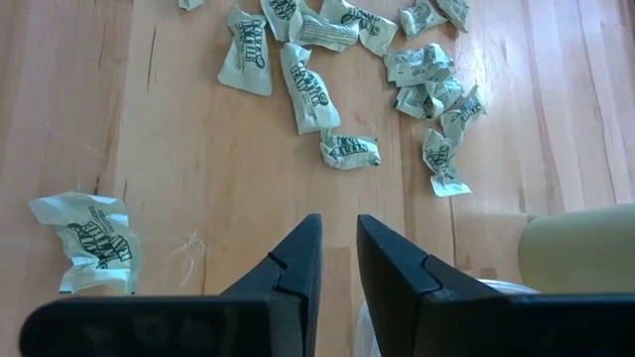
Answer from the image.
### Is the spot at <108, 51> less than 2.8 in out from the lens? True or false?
false

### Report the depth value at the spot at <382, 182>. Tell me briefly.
From where the picture was taken, the spot at <382, 182> is about 8.8 in away.

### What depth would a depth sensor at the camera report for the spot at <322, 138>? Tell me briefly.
The spot at <322, 138> is at a depth of 8.1 in.

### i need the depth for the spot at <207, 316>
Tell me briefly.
The distance from the camera to the spot at <207, 316> is 1.3 in.

